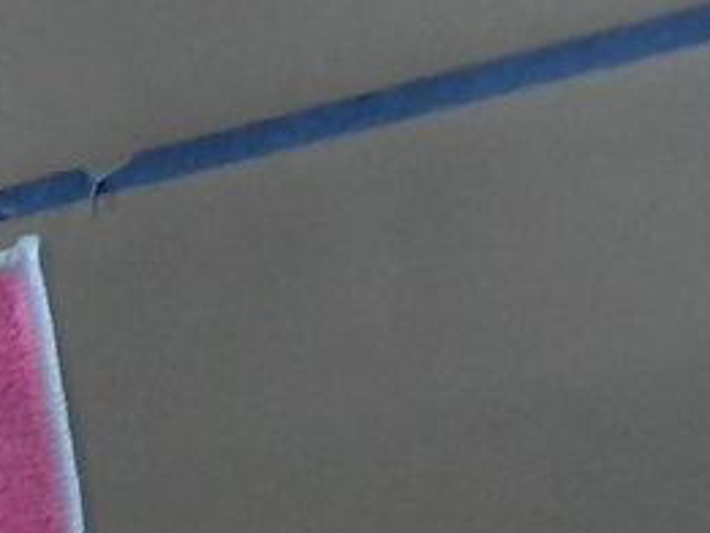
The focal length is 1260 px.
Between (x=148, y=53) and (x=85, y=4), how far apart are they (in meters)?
0.026

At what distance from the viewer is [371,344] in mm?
312

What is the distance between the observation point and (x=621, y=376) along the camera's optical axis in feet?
0.965

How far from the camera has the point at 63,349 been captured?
335mm

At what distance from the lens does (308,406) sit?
0.312 m

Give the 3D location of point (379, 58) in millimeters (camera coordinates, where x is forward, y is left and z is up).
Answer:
(332, -6, 54)

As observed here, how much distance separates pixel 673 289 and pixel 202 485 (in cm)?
12.5

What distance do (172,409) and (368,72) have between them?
0.331 feet

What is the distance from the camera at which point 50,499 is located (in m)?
0.322

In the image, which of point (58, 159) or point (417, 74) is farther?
point (58, 159)

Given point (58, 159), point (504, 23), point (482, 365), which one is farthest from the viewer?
point (58, 159)

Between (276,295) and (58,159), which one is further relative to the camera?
(58,159)

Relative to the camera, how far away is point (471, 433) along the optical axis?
0.300m

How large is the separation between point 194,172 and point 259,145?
1.9cm

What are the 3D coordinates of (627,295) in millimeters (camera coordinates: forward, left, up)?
(299, -65, -7)

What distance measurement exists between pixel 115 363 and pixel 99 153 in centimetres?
5.9

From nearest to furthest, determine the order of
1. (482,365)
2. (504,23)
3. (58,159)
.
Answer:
(482,365) < (504,23) < (58,159)

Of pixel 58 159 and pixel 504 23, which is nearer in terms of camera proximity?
pixel 504 23

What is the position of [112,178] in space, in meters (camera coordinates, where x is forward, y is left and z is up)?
(0.344, 0.065, 0.024)

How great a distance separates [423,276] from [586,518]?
72 millimetres

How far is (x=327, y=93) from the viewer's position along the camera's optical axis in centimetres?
33.3

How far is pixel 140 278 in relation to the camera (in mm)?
334

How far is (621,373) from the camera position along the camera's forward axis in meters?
0.294
